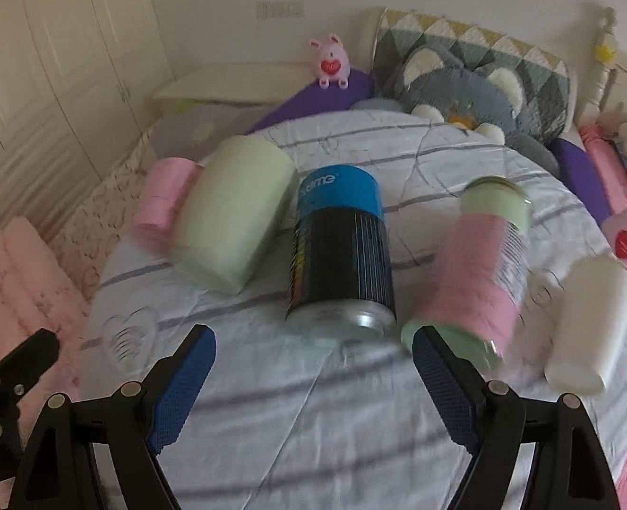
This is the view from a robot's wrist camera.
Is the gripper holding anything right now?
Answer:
No, nothing in its grip
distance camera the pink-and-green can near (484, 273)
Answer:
About 5.5 inches.
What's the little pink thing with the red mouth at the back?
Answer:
It's a small pig toy.
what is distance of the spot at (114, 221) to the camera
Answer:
About 36.3 inches.
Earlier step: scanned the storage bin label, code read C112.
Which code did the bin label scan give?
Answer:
The bin label scan gave C112.
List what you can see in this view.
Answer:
Several cans and cylinders on a striped cloth, a small pink pig toy, a grey plush toy, some pink fabric, white cabinet doors and the gripper's two fingers.
